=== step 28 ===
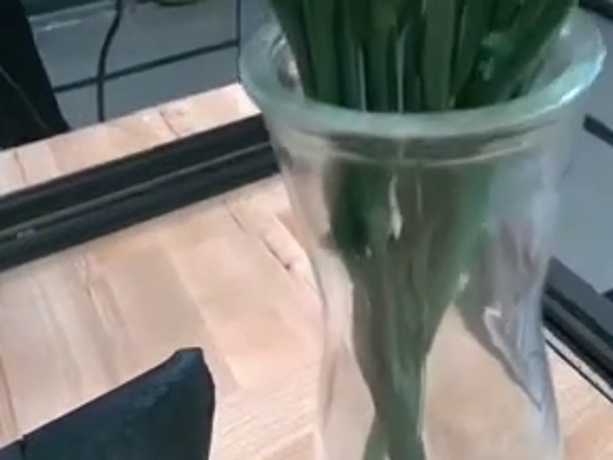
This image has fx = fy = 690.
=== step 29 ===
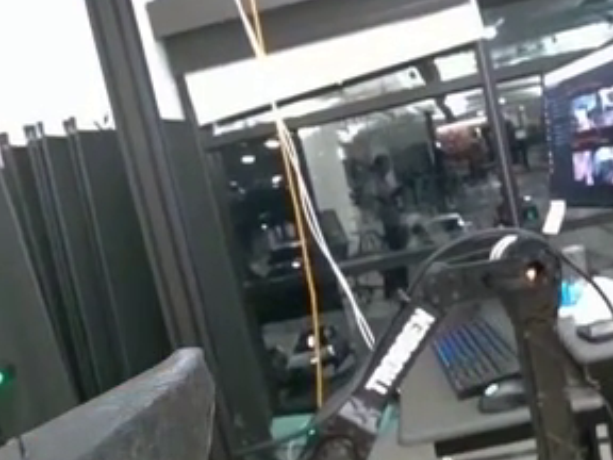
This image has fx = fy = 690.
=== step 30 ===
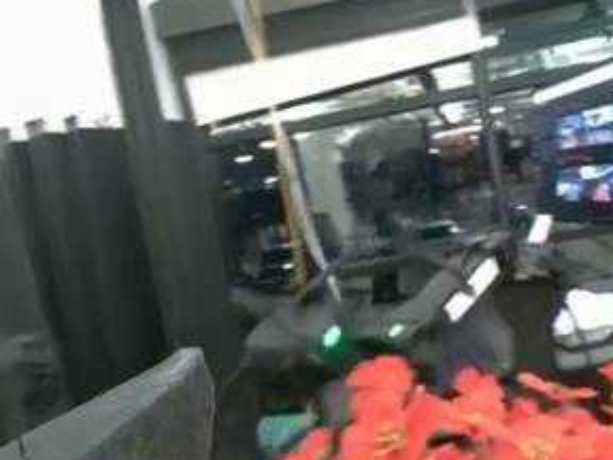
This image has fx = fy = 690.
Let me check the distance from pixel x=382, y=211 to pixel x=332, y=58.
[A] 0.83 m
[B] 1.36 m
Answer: A
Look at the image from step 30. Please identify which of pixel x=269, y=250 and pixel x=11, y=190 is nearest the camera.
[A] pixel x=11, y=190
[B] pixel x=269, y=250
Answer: A
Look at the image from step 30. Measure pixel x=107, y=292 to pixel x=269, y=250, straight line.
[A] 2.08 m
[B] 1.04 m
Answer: B
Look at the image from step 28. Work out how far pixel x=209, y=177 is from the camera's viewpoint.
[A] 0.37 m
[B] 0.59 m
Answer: B
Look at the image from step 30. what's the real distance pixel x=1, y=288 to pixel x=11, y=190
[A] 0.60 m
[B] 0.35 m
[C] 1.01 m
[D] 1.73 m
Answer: B
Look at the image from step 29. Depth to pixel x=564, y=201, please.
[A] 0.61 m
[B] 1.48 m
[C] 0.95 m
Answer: B
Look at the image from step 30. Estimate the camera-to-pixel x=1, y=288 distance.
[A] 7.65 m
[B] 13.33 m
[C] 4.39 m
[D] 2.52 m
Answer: D
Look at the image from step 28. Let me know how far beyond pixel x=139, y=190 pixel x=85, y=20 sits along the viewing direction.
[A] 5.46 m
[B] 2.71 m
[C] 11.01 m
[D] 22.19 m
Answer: B
